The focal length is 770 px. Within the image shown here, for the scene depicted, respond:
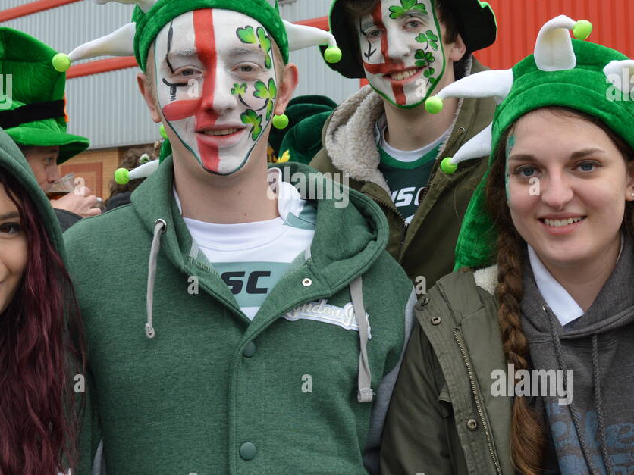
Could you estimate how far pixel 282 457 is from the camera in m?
1.91

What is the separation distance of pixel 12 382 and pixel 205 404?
476 mm

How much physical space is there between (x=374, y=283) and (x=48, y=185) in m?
2.38

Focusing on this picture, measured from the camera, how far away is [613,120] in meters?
2.05

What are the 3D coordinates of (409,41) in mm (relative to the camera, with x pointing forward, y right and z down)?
(2938, 353, -753)

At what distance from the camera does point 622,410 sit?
78.6 inches

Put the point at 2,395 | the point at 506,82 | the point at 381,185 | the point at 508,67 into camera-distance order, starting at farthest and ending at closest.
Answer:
the point at 508,67
the point at 381,185
the point at 506,82
the point at 2,395

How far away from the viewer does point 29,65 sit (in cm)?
371

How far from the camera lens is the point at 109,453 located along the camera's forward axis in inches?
78.7

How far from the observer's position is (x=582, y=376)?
203cm

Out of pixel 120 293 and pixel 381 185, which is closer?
pixel 120 293

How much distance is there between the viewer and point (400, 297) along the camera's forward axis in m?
2.22

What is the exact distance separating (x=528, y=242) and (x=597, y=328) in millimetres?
297

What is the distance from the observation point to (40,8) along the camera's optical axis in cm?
1463

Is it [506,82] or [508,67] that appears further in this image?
[508,67]

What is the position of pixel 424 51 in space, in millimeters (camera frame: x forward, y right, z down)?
(2943, 411, -716)

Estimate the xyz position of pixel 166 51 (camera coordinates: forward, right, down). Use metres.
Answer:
(2.15, -0.42, -0.52)

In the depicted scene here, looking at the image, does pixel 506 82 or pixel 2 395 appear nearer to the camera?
pixel 2 395

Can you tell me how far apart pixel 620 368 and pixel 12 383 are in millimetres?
1559

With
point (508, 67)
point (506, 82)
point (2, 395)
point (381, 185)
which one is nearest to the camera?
point (2, 395)

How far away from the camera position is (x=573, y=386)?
203 centimetres

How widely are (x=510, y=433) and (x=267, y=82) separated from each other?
1168 millimetres

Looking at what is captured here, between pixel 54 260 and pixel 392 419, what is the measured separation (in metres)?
0.98
